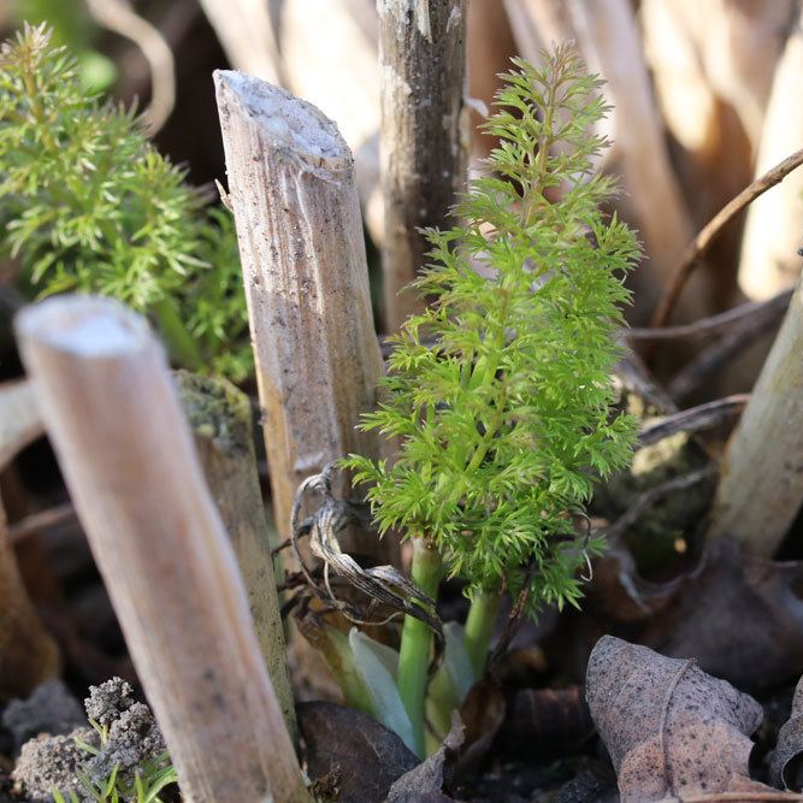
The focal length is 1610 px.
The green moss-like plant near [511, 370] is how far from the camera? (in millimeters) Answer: 260 mm
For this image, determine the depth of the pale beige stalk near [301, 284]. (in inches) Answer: 10.5 in
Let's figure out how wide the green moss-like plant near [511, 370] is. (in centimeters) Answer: 3.6 cm
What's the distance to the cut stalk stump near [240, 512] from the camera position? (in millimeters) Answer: 248 mm
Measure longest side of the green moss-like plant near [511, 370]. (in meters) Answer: 0.118 m
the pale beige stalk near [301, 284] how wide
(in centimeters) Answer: 2.0 cm
